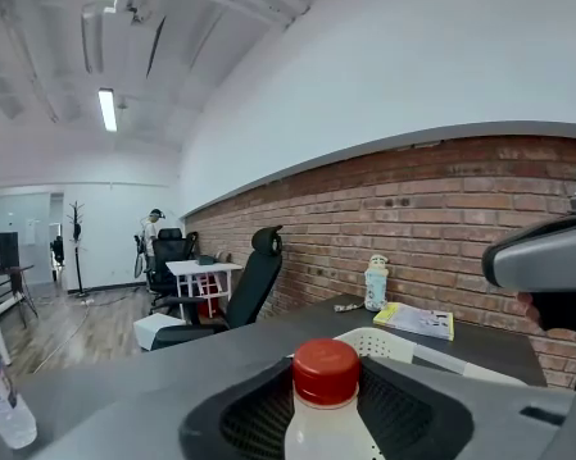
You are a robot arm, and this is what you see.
Guess how far the point at 494,249 is from the lens. I need it in centimeters.
7 centimetres

Is distance camera to the point at 370,277 smaller than 40 centimetres?
no

The point at 438,114 is how far from the point at 261,146, in centimeters?
112 centimetres

Checking: how far is the point at 438,114 from my camera right now, in centimeters?
51 centimetres

Between the point at 220,228 and the point at 370,277, what's the distance, in centimeters?
204 centimetres

Compare the depth of the point at 166,258 and the point at 261,146. Which is farther?
the point at 166,258

